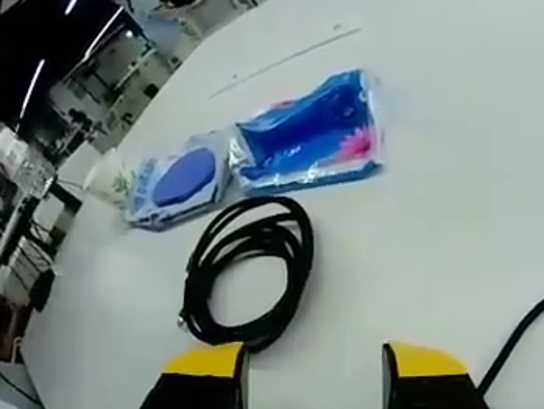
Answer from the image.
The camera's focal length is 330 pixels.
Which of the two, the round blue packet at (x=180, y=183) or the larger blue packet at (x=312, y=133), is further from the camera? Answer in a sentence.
The round blue packet lies farther out.
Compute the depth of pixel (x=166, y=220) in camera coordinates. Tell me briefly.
Estimated at 0.343m.
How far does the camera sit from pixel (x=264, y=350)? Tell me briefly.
0.181m.
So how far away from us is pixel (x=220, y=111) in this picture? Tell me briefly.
About 0.467m from the camera.
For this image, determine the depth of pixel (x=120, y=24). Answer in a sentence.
It's 4.299m away.
